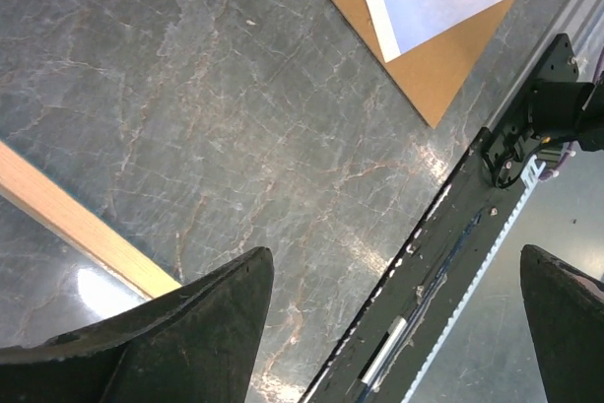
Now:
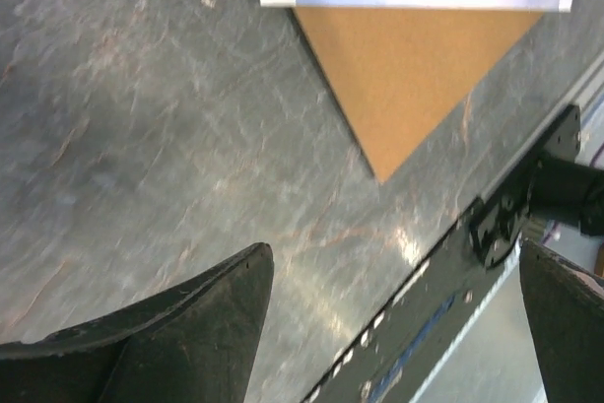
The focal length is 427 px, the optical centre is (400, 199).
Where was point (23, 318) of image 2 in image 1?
[190, 230]
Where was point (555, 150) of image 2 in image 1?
[550, 76]
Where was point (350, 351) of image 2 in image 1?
[399, 259]
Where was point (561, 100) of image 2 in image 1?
[548, 32]
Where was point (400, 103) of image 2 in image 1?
[396, 62]
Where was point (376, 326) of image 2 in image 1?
[417, 238]
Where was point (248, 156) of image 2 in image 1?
[296, 117]
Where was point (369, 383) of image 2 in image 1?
[420, 285]
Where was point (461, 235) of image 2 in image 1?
[475, 160]
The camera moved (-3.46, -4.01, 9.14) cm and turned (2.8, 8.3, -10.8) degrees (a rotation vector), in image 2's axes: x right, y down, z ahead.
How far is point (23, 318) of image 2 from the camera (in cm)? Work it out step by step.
In image 1: (190, 230)
Lens distortion: small
Corrected for the turn = (190, 230) rotated by (-2.8, -8.3, 10.8) degrees = (102, 205)
Shift in y = 205 - 318 = -113 px
Pixels from centre = 205 - 199 = 6 px
Depth = (focal length · move down - pixels from centre · move ahead) / shift = (427 · (-4.01) - 6 · 9.14) / (-113) = (-1712.27 - 54.84) / (-113) = -1767.11 / (-113) = 15.6 cm
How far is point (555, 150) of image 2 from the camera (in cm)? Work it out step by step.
In image 1: (550, 76)
Lens distortion: small
Corrected for the turn = (550, 76) rotated by (-2.8, -8.3, 10.8) degrees = (500, 126)
Shift in x = 500 - 555 = -55 px
Pixels from centre = 500 - 400 = 100 px
Depth = (focal length · move right - pixels from centre · move ahead) / shift = (427 · (-3.46) - 100 · 9.14) / (-55) = (-1477.42 - 914) / (-55) = -2391.42 / (-55) = 43.5 cm
